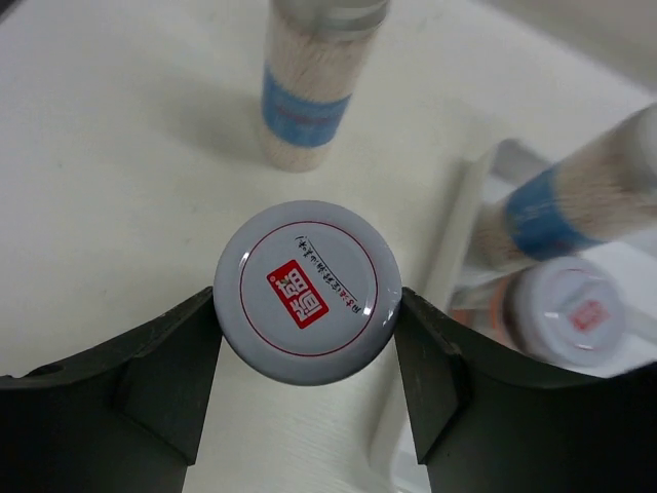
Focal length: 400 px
Out of the grey-lidded jar seen at (308, 291) and the surface at (597, 39), which is closer in?
the grey-lidded jar seen at (308, 291)

Compute the norm of the vector from the surface at (105, 71) to the grey-lidded jar seen at (308, 291). Give it in centimeters.
29.0 cm

How far back from the lens is the surface at (312, 424) (centimeters)?
26.5 cm

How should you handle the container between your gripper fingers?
Hold it firmly but gently around the sides of its round lid, and keep it steady so it doesn't slip.

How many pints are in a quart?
Two pints

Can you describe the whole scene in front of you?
You are looking down at a round grey lid with a red label, positioned between two black gripper fingers. Beyond it, a container with a blue band stands on a pale surface. To the right, a white tray holds more containers, which look blurry.

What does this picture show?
It shows a black gripper around the grey lid of a container, with similar containers nearby on a white surface and in a white tray.

